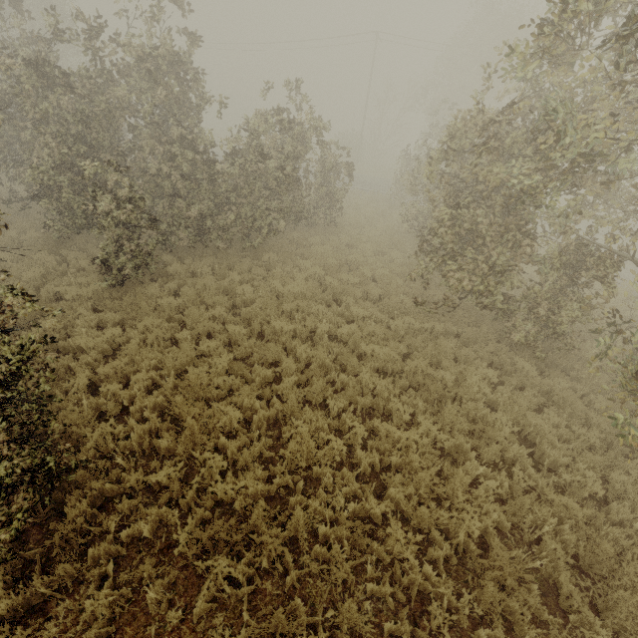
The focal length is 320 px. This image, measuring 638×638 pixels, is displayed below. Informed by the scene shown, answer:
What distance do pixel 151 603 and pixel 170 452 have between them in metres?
2.08

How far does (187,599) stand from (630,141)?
915 centimetres

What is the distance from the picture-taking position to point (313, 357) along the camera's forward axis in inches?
310

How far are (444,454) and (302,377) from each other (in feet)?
10.1

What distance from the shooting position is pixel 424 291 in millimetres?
10492

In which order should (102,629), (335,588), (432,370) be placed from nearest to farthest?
(102,629), (335,588), (432,370)

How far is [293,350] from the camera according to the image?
25.8ft

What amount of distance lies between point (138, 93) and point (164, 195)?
3018mm

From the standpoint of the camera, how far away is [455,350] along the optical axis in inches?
303

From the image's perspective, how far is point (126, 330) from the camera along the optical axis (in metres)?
7.74

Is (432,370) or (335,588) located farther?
(432,370)

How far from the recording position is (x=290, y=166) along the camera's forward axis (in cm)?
1079

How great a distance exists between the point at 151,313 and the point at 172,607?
6.15 metres

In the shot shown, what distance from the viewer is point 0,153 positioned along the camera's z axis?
1179cm

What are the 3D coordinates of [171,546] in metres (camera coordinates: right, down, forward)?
(-2.00, 3.10, 4.34)

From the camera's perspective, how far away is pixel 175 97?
10.5m

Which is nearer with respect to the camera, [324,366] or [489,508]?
[489,508]

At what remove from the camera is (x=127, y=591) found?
3.68 m

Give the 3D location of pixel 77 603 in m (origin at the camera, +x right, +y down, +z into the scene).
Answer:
(-2.80, 3.30, 3.70)

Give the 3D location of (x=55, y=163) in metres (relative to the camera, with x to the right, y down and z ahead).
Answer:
(-7.50, -4.41, 9.07)

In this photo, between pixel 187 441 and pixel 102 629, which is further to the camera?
pixel 187 441

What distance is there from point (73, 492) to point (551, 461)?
772cm

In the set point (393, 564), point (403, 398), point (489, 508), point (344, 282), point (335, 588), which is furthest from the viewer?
point (344, 282)
